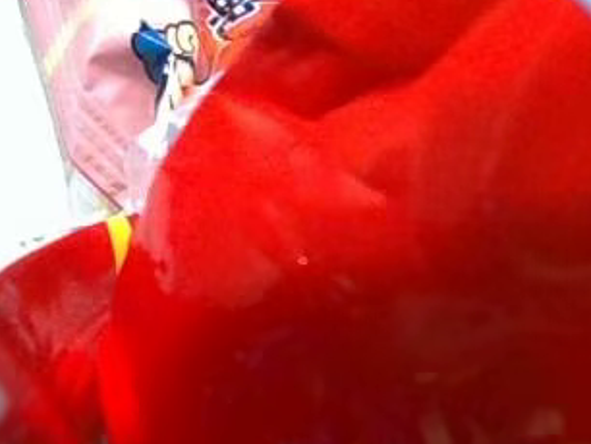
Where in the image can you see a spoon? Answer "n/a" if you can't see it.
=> n/a
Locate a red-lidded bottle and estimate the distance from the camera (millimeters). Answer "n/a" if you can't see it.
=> n/a
Need depth of the red snack packet at [456, 336] from the camera. Answer in a sentence. Answer "n/a" if you can't see it.
=> Its depth is about 63 mm.
What is the direct line distance between point [562, 95] and point [425, 26]? Tell me briefly.
=> Close to 14 mm.
I'd like to know the distance between point [226, 350] and point [383, 72]. Tell me briefly.
=> About 28 mm.
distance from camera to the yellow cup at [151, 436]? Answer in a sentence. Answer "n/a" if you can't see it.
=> n/a
